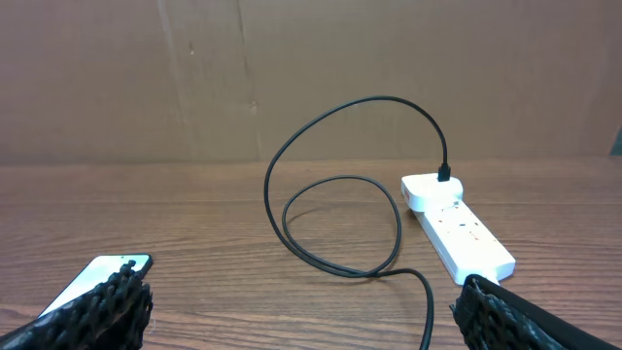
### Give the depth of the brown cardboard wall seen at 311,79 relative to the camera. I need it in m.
Estimated at 0.571 metres.

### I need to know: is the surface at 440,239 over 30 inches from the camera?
Nope.

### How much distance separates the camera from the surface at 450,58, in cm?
About 53.0 centimetres from the camera.

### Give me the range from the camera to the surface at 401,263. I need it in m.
I'd estimate 0.358 metres.

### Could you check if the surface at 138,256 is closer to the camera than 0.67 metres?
Yep.

